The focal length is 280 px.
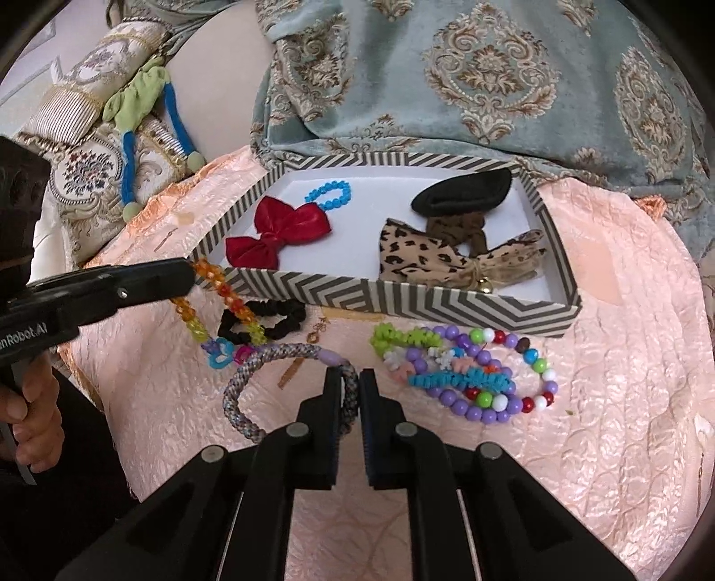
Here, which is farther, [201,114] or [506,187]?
[201,114]

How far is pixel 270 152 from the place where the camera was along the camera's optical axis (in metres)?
0.48

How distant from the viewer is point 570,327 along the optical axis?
153 millimetres

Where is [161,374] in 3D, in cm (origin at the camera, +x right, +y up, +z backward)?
(-15.8, -5.9, -19.1)

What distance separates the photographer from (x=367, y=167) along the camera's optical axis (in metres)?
0.33

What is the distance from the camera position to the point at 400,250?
179mm

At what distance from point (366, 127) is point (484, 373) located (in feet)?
1.41

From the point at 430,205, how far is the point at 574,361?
184 millimetres

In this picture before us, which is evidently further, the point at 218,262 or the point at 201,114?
the point at 201,114

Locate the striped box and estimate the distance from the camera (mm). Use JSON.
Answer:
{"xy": [402, 301], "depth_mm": 173}

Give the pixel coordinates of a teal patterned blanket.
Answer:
(469, 67)

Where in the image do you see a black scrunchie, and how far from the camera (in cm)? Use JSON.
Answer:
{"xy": [277, 319], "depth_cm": 21.0}

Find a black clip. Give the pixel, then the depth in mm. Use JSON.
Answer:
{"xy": [464, 194], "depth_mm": 229}

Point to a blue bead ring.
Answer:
(328, 196)

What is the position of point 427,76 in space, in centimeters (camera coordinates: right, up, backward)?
(12.8, 35.7, -30.0)

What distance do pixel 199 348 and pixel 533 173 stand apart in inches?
16.87

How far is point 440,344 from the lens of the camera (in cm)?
16.1

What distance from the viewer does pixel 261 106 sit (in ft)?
1.45

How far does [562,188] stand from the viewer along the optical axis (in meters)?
0.24

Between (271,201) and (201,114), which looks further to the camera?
(201,114)

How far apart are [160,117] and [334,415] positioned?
108.4cm

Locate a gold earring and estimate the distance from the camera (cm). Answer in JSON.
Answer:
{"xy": [317, 330], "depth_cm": 19.7}

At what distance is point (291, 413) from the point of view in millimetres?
155
